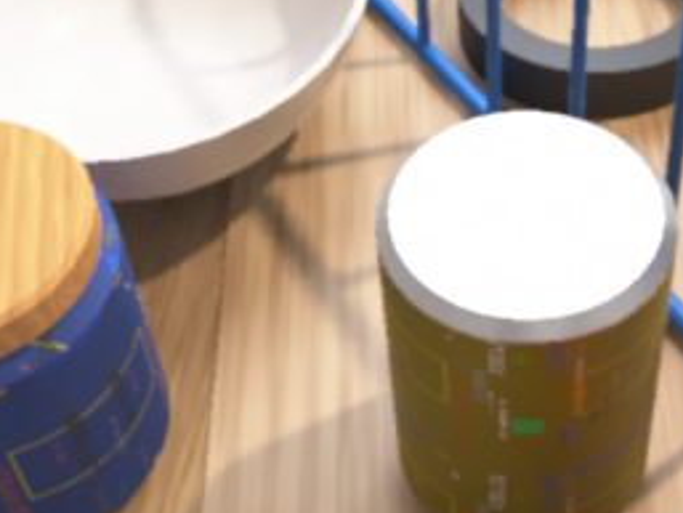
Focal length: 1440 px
Of the bowl at column 139, row 9 and point column 527, row 182, the lower depth value goes to point column 527, row 182.
In camera coordinates, point column 636, row 243 has a depth of 34 centimetres.
Point column 344, row 291 is farther from the camera than point column 466, row 190 by 12 centimetres.
Between point column 644, row 312 and point column 83, row 447, the lens is nearest to point column 644, row 312.
As far as I can tell, point column 530, row 139 is 37 centimetres from the camera.
